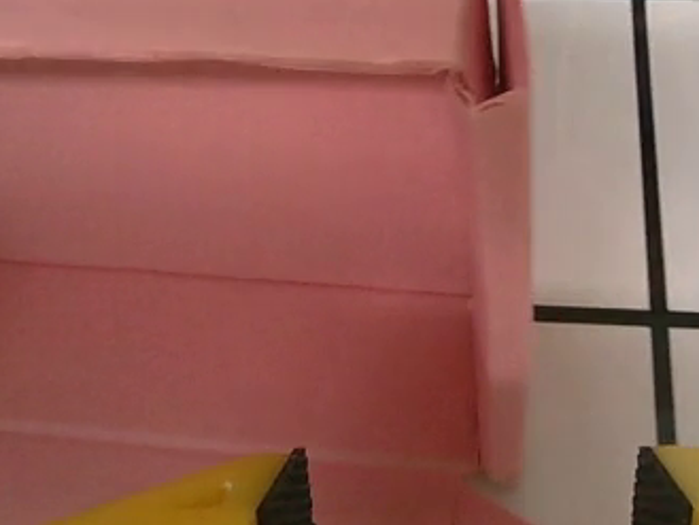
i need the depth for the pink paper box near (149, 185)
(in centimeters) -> Roughly 16.3 centimeters
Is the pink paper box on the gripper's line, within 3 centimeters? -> No
